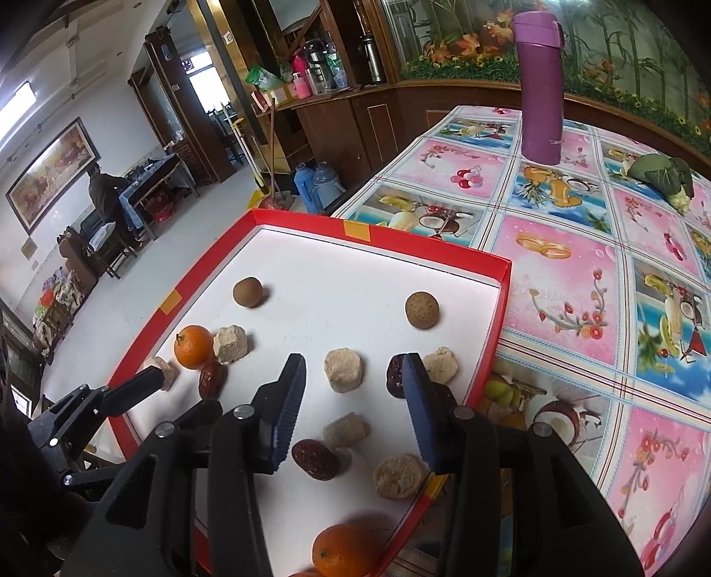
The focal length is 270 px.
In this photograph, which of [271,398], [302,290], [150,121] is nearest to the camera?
[271,398]

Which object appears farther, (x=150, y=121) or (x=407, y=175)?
(x=150, y=121)

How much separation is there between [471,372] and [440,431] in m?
0.088

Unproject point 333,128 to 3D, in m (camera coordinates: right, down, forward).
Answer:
(-0.100, -0.905, 1.309)

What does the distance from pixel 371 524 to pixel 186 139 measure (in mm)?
4023

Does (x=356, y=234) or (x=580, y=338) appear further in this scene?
(x=356, y=234)

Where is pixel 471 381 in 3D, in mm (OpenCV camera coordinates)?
(70, 52, 145)

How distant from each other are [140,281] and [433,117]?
2770 millimetres

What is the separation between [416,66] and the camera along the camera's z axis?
0.966 meters

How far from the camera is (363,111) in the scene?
1.165m

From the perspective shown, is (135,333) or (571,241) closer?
(571,241)

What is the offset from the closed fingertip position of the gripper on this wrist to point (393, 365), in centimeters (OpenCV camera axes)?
(2.2, 0.4, 2.0)

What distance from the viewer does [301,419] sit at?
153mm

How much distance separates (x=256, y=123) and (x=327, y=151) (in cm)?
72.9

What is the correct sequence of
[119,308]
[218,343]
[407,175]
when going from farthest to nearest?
[119,308], [407,175], [218,343]

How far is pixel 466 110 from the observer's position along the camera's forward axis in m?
0.437

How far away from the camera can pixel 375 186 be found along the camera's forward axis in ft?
0.996

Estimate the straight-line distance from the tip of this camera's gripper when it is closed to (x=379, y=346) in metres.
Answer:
0.048

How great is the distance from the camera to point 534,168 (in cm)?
27.5

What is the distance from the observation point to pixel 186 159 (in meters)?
3.033

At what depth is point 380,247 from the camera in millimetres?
220

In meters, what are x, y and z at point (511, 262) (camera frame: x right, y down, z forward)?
(0.105, -0.020, 0.158)

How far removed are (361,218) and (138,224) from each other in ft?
11.120

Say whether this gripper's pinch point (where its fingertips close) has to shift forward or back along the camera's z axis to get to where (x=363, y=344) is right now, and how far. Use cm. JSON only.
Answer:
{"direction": "forward", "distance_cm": 4.8}

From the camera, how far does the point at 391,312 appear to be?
0.617ft

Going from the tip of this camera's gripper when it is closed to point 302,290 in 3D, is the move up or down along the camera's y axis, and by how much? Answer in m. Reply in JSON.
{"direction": "up", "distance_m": 0.038}

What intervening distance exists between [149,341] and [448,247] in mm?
275
